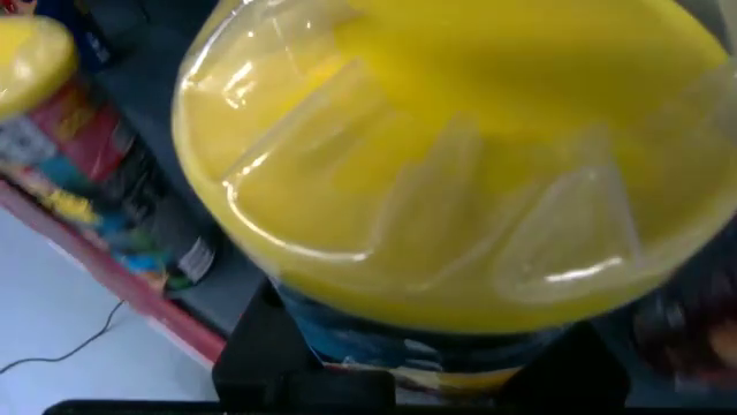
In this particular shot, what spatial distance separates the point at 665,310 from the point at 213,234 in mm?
351

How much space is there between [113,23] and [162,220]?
0.48 metres

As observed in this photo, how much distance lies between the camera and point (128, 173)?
0.22 m

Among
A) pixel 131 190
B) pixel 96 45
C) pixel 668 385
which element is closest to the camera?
pixel 131 190

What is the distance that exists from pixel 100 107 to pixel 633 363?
0.39m

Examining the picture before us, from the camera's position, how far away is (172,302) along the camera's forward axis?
32.2 centimetres

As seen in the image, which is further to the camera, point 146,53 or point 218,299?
point 146,53

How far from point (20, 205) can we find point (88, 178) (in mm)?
289

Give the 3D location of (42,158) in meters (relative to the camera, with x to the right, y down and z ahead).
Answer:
(-0.153, -0.023, 0.178)

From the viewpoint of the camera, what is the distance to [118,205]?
22.4 cm

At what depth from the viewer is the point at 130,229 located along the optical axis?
0.24 meters

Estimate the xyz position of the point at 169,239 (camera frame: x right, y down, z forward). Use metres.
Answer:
(-0.142, 0.023, 0.274)

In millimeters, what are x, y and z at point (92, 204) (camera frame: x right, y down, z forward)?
(-156, -1, 215)

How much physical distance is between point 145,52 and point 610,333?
2.092ft

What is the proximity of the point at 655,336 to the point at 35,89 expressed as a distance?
0.38 metres

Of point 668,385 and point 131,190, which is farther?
point 668,385

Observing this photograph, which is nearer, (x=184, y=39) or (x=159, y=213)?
(x=159, y=213)

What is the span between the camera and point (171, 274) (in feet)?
0.98

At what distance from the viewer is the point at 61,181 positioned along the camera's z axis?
0.19 meters

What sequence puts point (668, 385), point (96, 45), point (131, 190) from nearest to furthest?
point (131, 190) < point (668, 385) < point (96, 45)

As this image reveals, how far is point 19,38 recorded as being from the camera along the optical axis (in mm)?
156

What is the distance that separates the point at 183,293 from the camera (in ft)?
1.07

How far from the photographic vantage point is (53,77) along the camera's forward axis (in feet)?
0.51
